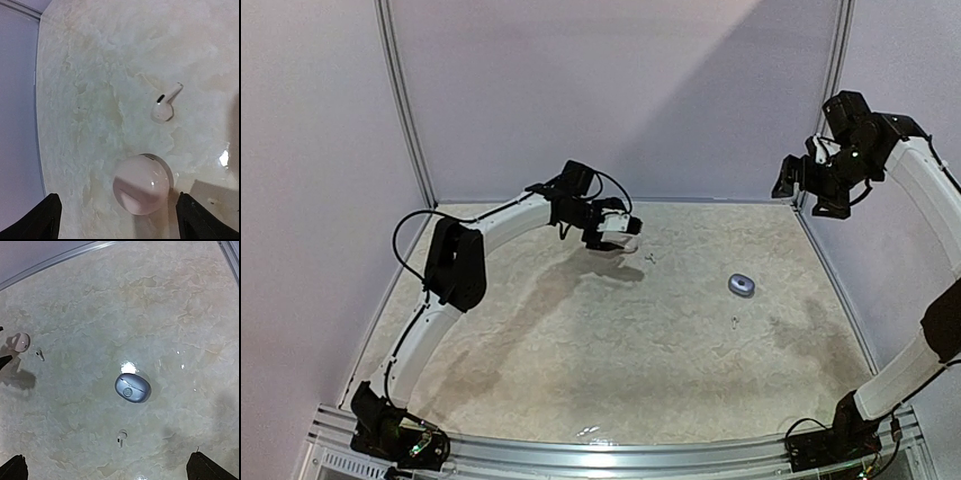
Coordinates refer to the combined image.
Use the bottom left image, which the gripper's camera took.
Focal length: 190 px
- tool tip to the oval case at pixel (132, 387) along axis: 23.3cm
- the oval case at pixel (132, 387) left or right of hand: right
